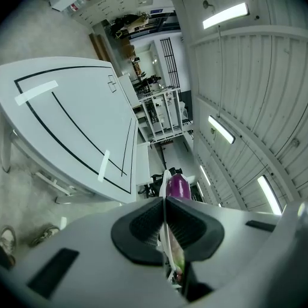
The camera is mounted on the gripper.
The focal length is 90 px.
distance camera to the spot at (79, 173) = 14 centimetres.
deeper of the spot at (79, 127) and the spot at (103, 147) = The spot at (103, 147).
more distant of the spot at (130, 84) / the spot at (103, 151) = The spot at (130, 84).
